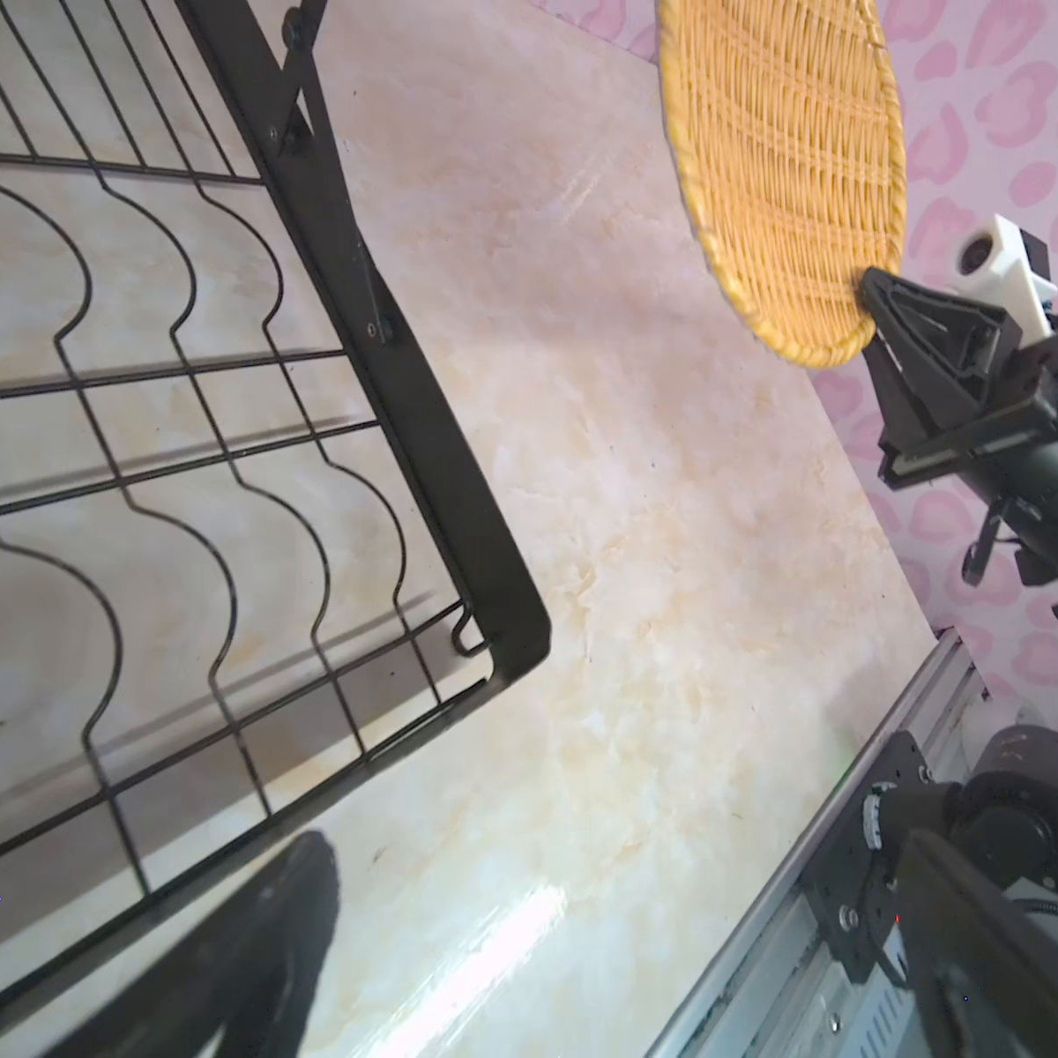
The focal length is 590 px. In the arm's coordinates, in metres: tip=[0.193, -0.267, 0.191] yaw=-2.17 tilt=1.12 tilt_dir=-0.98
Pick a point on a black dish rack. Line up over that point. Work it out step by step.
Black dish rack: at (30, 71)
Where the gripper would land: (299, 886)
Offset right in the image ≈ -0.183 m
Offset up in the image ≈ 0.287 m
Image right, in the arm's axes = (cos(yaw), sin(yaw)) = (cos(-2.17), sin(-2.17)) = (-0.564, -0.826)
Image up, in the arm's axes = (-sin(yaw), cos(yaw)) = (0.826, -0.564)
Move = offset right × image right + offset up × image up = -0.183 × (-0.564, -0.826) + 0.287 × (0.826, -0.564) = (0.340, -0.011) m
Goal = tip + move = (0.193, -0.267) + (0.340, -0.011) = (0.533, -0.278) m
Distance to move = √(0.340² + (-0.011)²) = 0.340 m
Lined up already (within 0.02 m)? 0.340 ≥ 0.02, so no
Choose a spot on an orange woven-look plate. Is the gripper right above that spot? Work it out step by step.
Orange woven-look plate: at (777, 71)
Where the gripper would land: (299, 886)
Offset right in the image ≈ 0.065 m
Offset up in the image ≈ 0.271 m
Image right, in the arm's axes = (cos(yaw), sin(yaw)) = (cos(-2.17), sin(-2.17)) = (-0.564, -0.826)
Image up, in the arm's axes = (-sin(yaw), cos(yaw)) = (0.826, -0.564)
Move = offset right × image right + offset up × image up = 0.065 × (-0.564, -0.826) + 0.271 × (0.826, -0.564) = (0.187, -0.207) m
Goal = tip + move = (0.193, -0.267) + (0.187, -0.207) = (0.380, -0.474) m
Distance to move = √(0.187² + (-0.207)²) = 0.279 m
Lined up (within 0.02 m)? 0.279 ≥ 0.02, so no
